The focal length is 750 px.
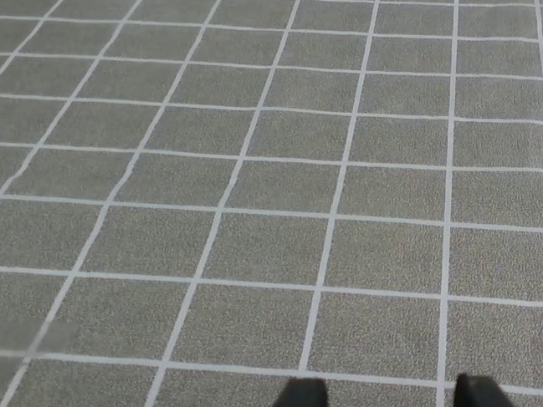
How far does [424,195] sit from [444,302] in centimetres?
6.3

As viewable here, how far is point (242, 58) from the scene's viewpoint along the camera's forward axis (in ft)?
1.397

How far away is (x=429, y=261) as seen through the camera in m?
0.296

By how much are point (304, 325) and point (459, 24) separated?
0.243 meters

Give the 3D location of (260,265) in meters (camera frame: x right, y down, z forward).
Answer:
(-0.004, 0.025, 0.302)

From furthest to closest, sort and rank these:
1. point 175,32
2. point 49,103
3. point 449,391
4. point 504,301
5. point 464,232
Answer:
point 175,32
point 49,103
point 464,232
point 504,301
point 449,391

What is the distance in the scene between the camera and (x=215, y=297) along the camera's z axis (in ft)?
0.958

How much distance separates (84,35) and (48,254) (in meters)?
0.183

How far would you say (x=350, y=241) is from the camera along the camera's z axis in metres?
0.308

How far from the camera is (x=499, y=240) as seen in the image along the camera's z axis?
0.301 m

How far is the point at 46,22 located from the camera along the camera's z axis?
47.1 cm

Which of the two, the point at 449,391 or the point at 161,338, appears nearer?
the point at 449,391

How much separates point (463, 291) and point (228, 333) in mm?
90

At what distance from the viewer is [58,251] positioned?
31.9 centimetres

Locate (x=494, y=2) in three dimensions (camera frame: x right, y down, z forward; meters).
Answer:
(0.137, -0.124, 0.459)

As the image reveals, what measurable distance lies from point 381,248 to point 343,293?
29 mm

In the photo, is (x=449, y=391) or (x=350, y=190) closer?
(x=449, y=391)

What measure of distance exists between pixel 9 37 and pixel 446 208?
0.282 meters

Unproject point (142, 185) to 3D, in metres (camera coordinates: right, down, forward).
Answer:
(-0.057, -0.008, 0.347)

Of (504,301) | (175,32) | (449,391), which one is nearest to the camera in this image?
(449,391)

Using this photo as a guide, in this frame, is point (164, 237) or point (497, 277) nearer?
point (497, 277)

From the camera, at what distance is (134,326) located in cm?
28.5

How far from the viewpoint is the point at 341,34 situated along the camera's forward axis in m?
0.440
